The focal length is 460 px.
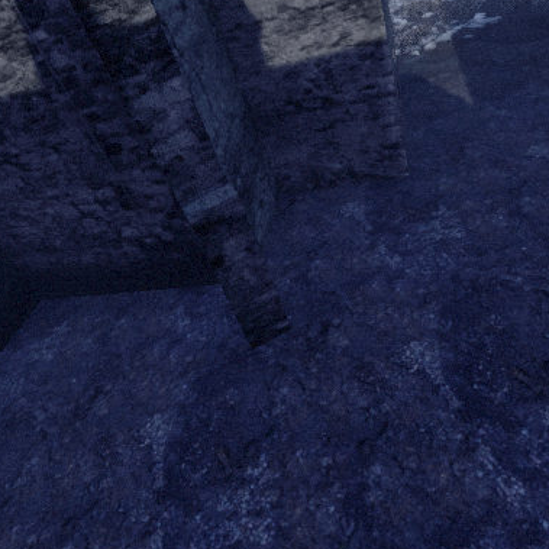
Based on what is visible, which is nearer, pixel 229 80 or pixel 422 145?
pixel 229 80

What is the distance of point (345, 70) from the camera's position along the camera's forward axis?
7.21m

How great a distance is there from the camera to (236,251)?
17.9 ft

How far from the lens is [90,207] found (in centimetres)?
705

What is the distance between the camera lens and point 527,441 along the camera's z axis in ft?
15.1

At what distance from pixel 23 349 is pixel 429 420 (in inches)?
257

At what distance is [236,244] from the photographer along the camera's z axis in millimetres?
5385

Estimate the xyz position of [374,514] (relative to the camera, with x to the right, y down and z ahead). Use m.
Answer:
(0.92, 2.16, 4.55)

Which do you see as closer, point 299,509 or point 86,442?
point 299,509

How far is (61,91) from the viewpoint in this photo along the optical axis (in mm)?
5728

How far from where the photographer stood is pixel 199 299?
7.58m

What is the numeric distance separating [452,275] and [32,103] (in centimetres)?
609

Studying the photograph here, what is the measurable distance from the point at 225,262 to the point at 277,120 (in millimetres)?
3739

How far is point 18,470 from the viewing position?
243 inches

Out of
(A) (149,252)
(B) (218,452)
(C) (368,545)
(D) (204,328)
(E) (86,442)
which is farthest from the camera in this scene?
(A) (149,252)

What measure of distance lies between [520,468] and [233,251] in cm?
352

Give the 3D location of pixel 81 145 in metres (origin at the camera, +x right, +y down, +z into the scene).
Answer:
(-2.68, -1.82, 6.26)

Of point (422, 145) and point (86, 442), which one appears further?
point (422, 145)

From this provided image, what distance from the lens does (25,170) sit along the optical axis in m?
6.76

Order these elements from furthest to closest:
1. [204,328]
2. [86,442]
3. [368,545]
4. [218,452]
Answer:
1. [204,328]
2. [86,442]
3. [218,452]
4. [368,545]

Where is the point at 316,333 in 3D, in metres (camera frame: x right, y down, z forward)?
(0.56, 0.75, 6.32)

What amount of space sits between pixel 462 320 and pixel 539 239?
1780 mm

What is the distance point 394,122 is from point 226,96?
9.51 ft
